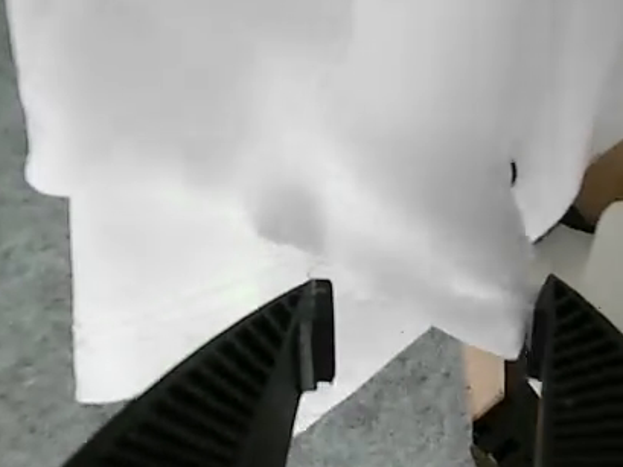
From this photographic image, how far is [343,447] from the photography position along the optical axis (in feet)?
0.636

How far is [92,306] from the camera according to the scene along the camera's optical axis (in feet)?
0.507

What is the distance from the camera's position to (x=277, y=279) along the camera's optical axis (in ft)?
0.511

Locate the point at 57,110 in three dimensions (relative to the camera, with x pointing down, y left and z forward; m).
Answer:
(-0.023, 0.047, 0.131)

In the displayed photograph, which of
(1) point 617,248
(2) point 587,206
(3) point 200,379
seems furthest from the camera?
(2) point 587,206

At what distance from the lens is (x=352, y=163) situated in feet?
0.459

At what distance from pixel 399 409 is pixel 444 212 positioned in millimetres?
73

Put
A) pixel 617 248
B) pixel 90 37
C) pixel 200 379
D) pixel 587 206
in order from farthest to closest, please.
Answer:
pixel 587 206, pixel 617 248, pixel 90 37, pixel 200 379

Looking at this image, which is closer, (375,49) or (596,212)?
(375,49)

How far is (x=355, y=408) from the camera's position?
187 mm

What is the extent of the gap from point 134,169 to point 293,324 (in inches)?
1.92

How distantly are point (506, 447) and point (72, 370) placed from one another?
4.53 inches

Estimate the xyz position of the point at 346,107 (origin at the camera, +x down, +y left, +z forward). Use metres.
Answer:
(-0.025, -0.007, 0.136)

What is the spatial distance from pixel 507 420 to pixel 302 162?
0.099 meters

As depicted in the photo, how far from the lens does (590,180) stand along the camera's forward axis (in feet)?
0.576

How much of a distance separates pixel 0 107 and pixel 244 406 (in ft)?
0.253

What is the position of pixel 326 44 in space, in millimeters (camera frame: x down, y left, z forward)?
(-36, -3, 132)

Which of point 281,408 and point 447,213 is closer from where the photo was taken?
point 281,408

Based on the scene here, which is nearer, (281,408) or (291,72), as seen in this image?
(281,408)

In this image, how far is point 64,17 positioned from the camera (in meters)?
0.123

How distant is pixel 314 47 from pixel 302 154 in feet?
0.072

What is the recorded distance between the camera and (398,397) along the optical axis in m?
0.188

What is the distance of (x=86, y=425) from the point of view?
0.173 meters
